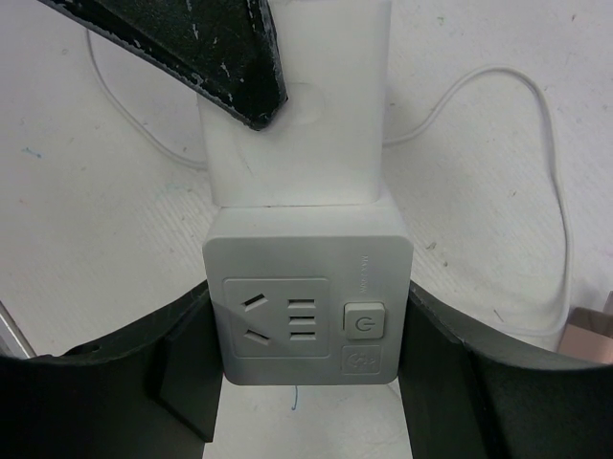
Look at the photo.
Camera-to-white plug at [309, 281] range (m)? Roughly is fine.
0.11
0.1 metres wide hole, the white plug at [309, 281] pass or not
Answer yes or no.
yes
